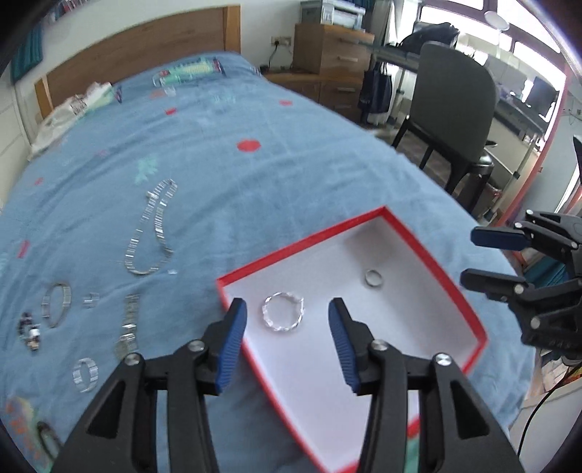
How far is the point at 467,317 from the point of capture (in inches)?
6.89

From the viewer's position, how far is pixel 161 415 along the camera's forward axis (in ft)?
0.438

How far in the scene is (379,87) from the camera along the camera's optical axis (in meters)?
1.190

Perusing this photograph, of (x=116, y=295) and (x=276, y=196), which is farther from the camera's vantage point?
(x=276, y=196)

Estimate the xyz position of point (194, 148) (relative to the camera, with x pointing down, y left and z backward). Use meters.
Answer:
(-0.189, 0.183, -0.384)

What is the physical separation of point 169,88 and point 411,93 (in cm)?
168.2

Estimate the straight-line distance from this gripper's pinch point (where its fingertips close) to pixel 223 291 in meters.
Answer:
0.087

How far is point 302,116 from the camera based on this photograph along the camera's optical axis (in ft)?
1.656

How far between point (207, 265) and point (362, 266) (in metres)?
0.170

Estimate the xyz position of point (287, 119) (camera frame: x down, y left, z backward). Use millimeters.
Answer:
(-305, 1, -483)

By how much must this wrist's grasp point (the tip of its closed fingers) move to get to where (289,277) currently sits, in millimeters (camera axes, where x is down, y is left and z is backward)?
(-1, -2, -98)

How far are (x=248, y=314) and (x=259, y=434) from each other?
11.6 cm

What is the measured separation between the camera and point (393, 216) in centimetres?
23.6

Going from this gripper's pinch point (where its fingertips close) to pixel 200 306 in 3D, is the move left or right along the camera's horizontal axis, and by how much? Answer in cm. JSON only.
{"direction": "left", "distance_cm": 8.5}

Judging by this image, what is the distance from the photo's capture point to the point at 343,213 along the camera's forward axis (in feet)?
0.944

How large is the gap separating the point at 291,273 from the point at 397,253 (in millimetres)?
130

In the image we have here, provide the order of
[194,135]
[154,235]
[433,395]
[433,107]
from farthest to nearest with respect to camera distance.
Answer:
[433,107]
[194,135]
[154,235]
[433,395]

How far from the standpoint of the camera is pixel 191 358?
0.218ft

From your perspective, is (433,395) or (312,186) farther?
(312,186)

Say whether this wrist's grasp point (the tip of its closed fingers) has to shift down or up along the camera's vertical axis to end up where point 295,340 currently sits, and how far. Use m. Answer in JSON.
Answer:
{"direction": "down", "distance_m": 0.054}

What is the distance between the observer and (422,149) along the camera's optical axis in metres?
1.515

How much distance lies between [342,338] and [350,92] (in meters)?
1.875

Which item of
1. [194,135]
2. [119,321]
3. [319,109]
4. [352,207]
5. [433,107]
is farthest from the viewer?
[433,107]

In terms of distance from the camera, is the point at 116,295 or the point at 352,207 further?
the point at 352,207

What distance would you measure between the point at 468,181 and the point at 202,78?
1.601 m

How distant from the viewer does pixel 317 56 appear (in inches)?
45.15

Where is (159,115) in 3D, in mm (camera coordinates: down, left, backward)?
(-395, 393, -517)
